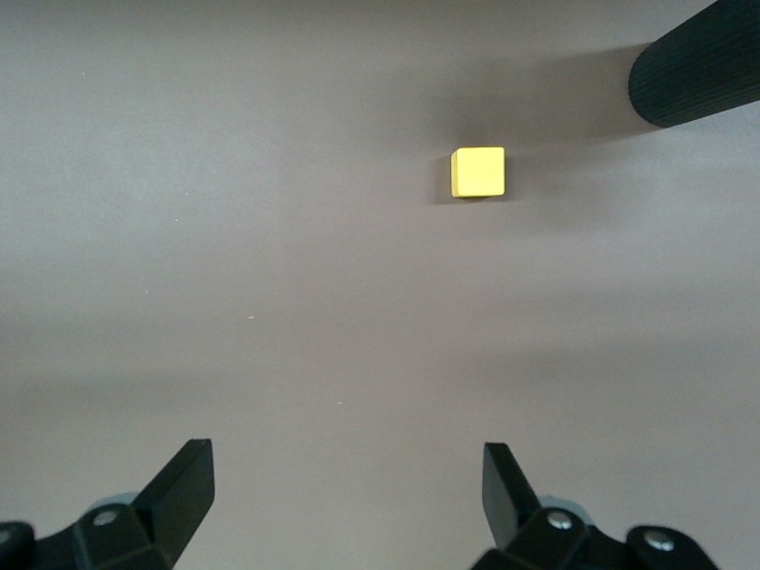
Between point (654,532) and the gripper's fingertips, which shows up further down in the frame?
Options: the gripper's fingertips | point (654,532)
point (654,532)
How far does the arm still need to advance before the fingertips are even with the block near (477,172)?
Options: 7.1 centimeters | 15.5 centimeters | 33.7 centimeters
33.7 centimeters
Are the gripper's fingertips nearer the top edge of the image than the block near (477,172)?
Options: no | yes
no
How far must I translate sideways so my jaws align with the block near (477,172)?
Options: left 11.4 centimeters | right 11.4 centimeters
right 11.4 centimeters
